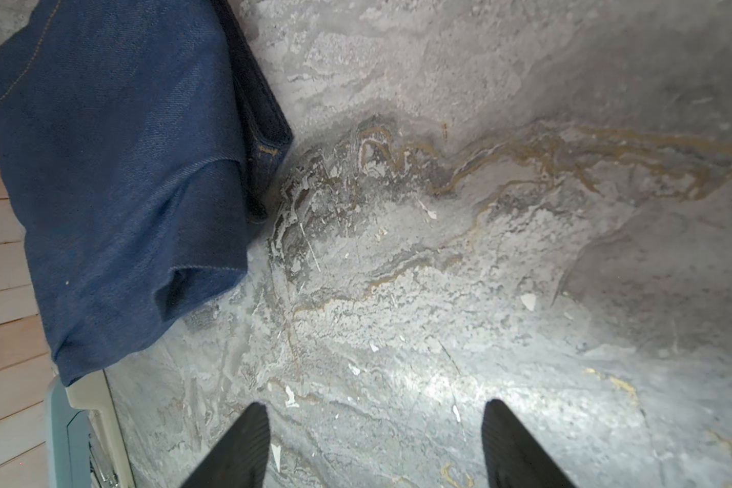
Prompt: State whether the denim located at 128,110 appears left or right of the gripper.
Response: left

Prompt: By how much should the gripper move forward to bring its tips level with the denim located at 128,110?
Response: 0.148 m

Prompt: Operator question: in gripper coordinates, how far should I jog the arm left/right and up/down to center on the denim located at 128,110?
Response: 0.151 m to the left; 0.053 m up

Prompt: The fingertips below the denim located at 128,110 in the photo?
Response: yes

